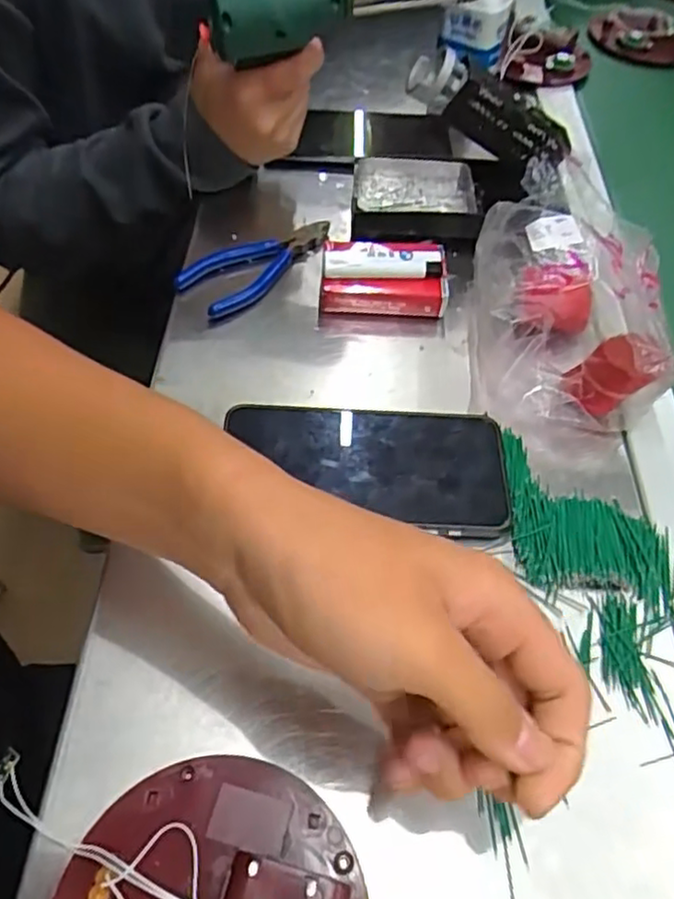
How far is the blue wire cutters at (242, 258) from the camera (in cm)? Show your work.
Edge pixels: (177, 294), (329, 223)
True size ≈ 12.3 cm
Size in the image = √((329 - 177)² + (294 - 223)²) = 168 px
Focal length ≈ 650 px
Distance from the camera = focal length × true size / size in the image = 650 × 12.3 / 168 = 47.6 cm
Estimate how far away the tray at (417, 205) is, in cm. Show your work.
Edge pixels: (351, 198), (478, 204)
True size ≈ 9.9 cm
Size in the image = √((478 - 351)² + (204 - 198)²) = 127 px
Distance from the camera = focal length × true size / size in the image = 650 × 9.9 / 127 = 50.7 cm
